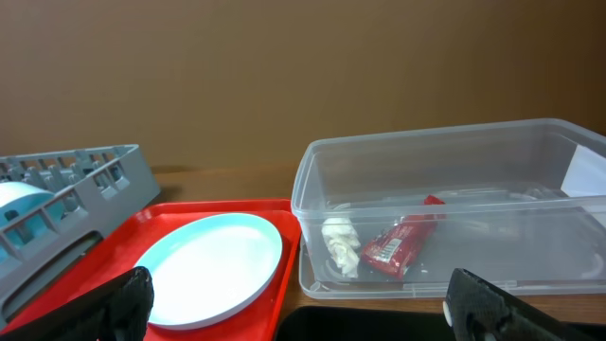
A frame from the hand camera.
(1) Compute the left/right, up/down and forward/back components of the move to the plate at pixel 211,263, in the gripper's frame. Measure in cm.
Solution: It's 11.2 cm left, 19.6 cm down and 22.8 cm forward.
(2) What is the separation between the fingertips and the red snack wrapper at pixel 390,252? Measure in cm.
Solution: My estimate: 21.4 cm.
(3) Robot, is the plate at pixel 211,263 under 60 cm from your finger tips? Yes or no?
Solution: Yes.
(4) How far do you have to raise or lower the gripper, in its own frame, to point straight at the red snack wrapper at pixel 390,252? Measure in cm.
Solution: Go 11.9 cm down.
